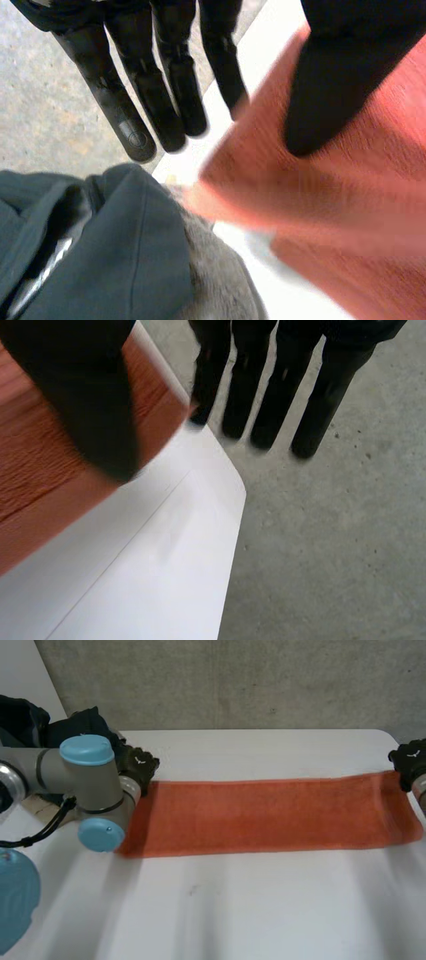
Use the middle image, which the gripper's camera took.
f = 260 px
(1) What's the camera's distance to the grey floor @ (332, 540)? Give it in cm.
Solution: about 59.2 cm
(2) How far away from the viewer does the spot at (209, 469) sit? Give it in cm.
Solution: about 43.3 cm
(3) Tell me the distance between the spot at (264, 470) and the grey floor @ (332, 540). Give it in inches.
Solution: about 8.9 in
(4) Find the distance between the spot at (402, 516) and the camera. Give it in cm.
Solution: about 54.0 cm
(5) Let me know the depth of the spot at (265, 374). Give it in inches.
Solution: about 19.5 in
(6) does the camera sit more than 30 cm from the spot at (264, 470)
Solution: yes
